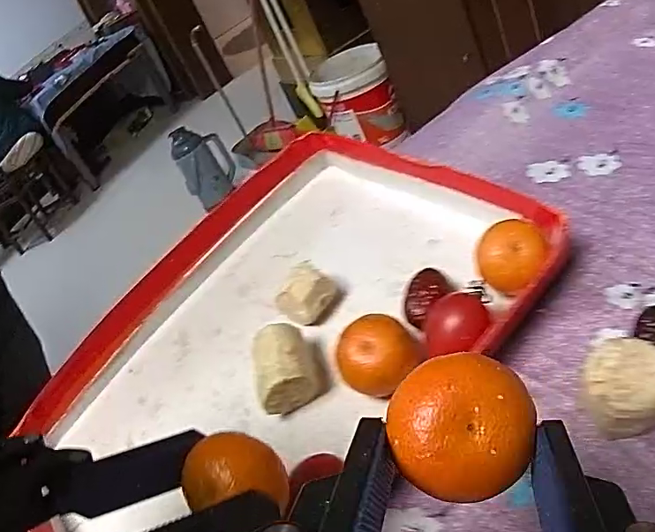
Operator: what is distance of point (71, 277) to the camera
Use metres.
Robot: 2.6
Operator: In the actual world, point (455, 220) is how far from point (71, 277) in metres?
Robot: 2.7
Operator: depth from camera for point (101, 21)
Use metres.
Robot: 4.0
